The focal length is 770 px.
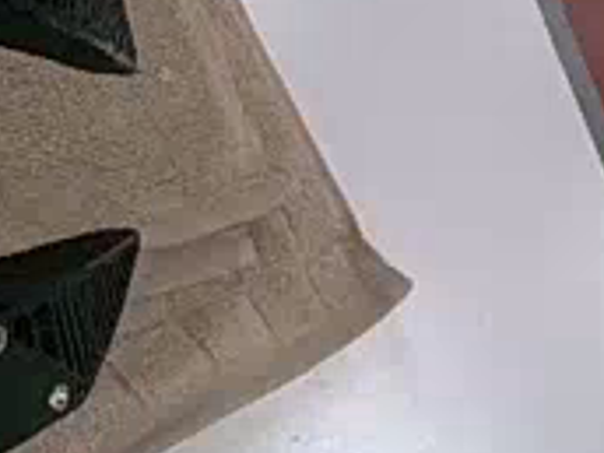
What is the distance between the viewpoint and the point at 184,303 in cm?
27.9

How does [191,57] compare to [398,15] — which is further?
[398,15]

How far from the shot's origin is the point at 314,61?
0.349m

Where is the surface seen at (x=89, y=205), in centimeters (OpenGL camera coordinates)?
(-7.1, 0.8, -26.9)

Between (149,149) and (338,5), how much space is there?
13.6 cm

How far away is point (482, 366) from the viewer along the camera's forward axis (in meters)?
0.358

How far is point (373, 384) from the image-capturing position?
0.319m

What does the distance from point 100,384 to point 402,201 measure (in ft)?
0.528

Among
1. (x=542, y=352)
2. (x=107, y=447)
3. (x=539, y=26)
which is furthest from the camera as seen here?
(x=539, y=26)

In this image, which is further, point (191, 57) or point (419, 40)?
point (419, 40)

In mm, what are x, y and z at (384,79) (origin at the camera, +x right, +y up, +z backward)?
(41, 73, -372)

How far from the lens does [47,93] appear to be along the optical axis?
271mm

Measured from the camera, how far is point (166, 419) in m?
0.264

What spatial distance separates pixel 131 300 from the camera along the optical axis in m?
0.269

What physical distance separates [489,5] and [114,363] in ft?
1.005

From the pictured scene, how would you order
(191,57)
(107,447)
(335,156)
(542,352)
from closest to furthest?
1. (107,447)
2. (191,57)
3. (335,156)
4. (542,352)

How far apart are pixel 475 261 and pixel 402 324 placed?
0.204ft

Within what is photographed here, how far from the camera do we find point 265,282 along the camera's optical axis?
11.72 inches

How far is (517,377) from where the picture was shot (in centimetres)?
36.9

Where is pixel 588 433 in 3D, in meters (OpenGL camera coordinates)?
(0.147, -0.106, -0.387)

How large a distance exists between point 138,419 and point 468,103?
24.0 cm

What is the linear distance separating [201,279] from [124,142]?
5.6 cm
